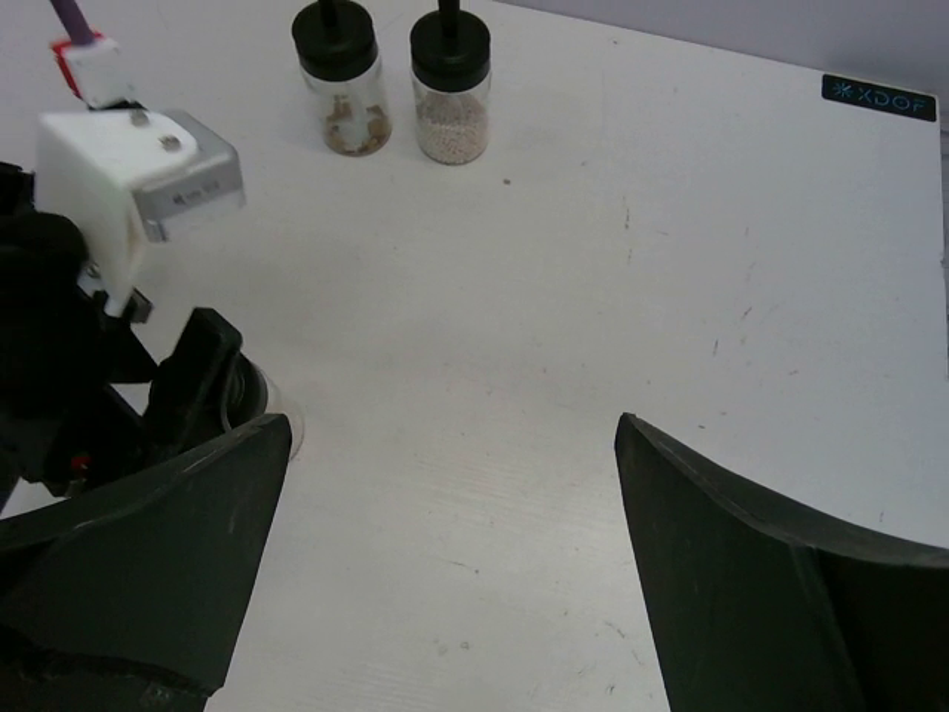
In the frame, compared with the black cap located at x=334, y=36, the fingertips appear lower.
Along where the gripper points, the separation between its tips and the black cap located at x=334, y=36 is 38.1 centimeters.
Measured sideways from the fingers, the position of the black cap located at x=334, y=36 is 10.2 centimeters left.
